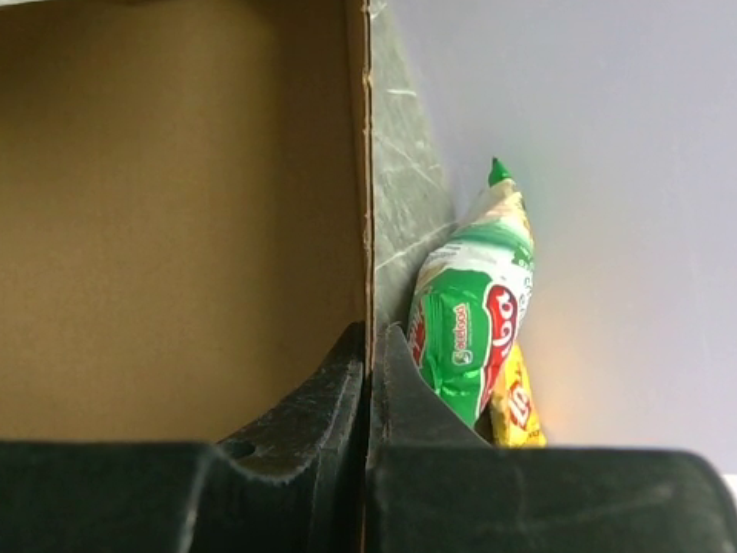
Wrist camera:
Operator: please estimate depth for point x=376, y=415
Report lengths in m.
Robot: 0.090 m
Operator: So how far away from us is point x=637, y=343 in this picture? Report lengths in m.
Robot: 0.677 m
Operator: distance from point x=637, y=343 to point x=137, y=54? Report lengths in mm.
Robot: 628 mm
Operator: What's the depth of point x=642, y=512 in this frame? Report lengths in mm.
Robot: 31 mm
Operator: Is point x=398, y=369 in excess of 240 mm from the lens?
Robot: No
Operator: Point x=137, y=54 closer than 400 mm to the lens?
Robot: Yes
